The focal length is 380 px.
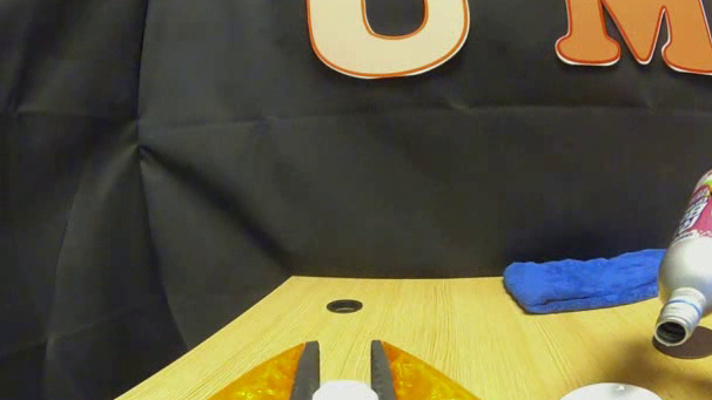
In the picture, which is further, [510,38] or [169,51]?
[169,51]

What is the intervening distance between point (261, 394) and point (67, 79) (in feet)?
1.99

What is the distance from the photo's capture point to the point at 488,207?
0.62m

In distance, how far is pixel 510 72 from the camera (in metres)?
0.54

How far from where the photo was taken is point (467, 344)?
42.3 cm

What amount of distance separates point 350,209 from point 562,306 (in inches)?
15.94

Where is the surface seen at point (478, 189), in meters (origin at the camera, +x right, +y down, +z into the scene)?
(0.208, -0.019, 0.613)

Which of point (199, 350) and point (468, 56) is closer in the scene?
point (199, 350)

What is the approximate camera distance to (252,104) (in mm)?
642

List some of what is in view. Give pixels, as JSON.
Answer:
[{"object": "bottle", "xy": [696, 258]}]

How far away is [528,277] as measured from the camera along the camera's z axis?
1.851ft

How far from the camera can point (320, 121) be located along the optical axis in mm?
639

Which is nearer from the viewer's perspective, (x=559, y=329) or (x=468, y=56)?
(x=559, y=329)

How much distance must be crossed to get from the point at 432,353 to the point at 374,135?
1.329 feet

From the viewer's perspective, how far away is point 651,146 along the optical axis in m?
0.49

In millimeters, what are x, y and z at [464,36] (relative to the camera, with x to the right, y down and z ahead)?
(180, -300, 542)

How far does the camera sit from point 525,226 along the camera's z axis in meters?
0.61

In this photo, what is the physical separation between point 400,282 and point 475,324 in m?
0.22
